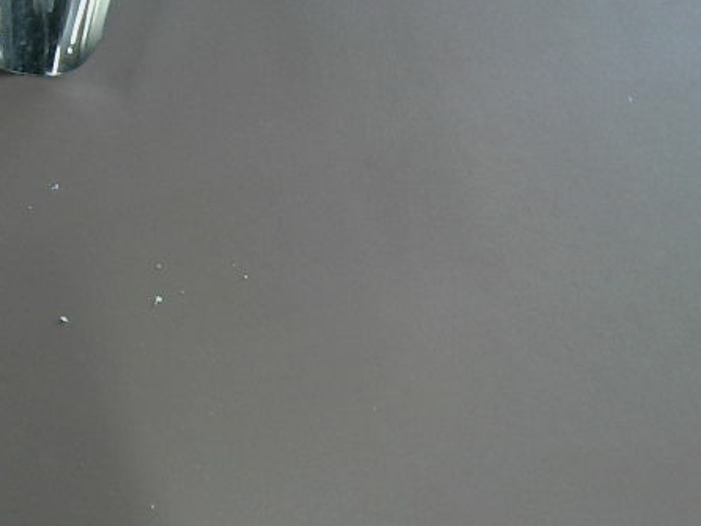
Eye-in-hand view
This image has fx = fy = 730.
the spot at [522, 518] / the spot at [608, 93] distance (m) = 0.191
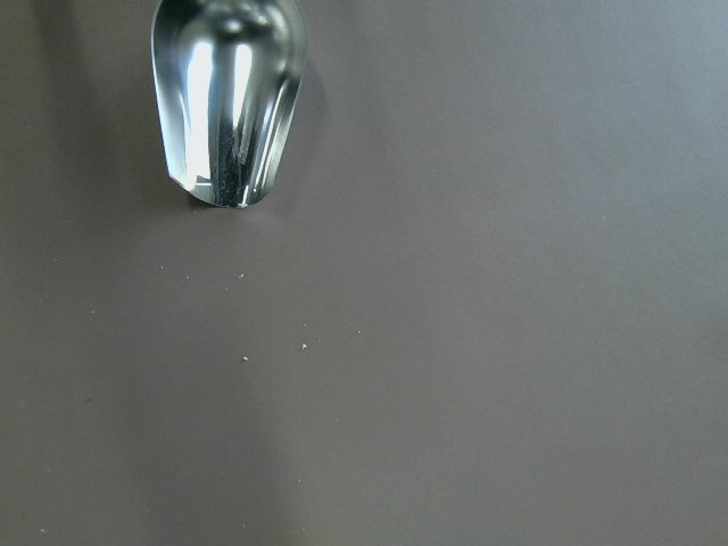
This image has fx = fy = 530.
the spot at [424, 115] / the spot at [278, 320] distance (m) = 0.173
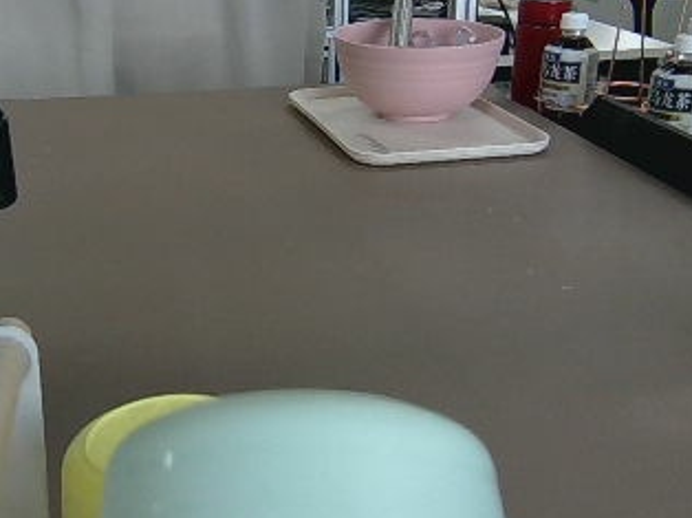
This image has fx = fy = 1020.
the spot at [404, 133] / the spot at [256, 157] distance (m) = 0.177
